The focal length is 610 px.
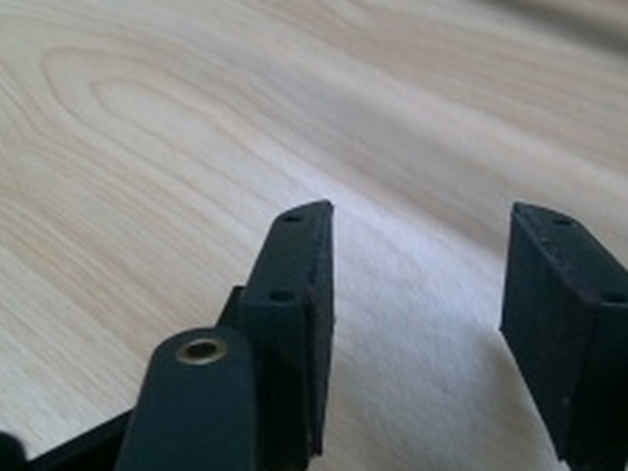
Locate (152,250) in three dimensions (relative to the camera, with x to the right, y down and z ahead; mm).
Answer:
(-34, 3, 134)

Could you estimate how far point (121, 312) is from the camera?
0.414 ft

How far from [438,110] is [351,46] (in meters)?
0.03

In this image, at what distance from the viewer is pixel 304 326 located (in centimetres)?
7.2

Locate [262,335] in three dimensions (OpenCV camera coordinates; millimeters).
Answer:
(-6, 12, 72)

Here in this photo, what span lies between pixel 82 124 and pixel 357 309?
8.8 centimetres

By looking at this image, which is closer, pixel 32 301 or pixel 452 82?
pixel 32 301

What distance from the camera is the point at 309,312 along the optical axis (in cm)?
7.4

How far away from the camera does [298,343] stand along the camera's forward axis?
2.82 inches

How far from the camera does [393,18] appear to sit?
168 mm

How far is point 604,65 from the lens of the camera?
14.9 cm

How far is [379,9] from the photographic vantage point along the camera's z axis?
171 millimetres

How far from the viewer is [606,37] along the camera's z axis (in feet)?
0.51

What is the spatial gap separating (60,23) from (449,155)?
0.12 metres

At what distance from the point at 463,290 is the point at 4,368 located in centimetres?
9.0

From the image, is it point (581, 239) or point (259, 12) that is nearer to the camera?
point (581, 239)

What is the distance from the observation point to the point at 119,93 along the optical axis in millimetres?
164

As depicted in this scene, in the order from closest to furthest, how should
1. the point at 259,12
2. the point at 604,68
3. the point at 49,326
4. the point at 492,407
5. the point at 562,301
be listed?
the point at 562,301 < the point at 492,407 < the point at 49,326 < the point at 604,68 < the point at 259,12

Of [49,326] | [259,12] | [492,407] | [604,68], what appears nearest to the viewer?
[492,407]

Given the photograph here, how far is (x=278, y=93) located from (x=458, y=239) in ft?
0.20

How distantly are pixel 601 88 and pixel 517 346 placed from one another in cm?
8.1

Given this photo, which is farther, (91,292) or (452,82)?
(452,82)

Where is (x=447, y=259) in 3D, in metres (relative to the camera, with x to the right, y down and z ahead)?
(0.027, 0.005, 0.123)
